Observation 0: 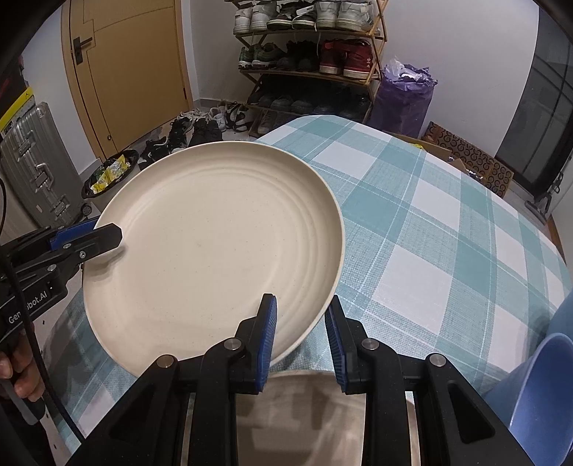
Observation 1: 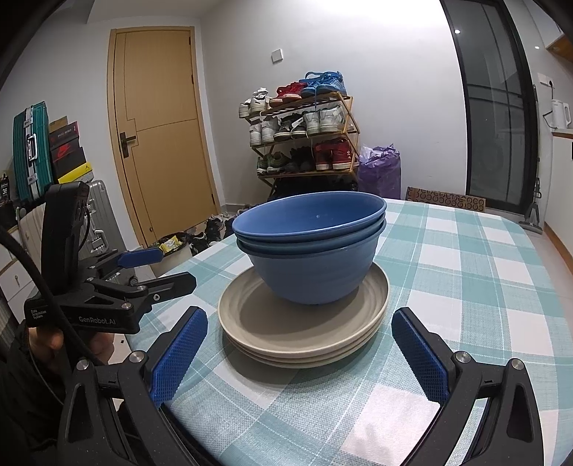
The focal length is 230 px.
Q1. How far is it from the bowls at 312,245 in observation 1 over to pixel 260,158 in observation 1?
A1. 137.1 cm.

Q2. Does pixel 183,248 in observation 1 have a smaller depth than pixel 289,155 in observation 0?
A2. No.

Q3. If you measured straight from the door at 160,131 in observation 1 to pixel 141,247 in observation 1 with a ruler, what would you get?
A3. 103.5 cm.

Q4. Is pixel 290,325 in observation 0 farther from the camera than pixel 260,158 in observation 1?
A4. No.

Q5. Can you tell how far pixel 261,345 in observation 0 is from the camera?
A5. 7.7 cm.

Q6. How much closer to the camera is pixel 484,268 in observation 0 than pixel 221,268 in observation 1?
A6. 20.6 cm.

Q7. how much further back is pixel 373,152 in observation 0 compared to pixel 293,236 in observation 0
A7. 17.3 cm.

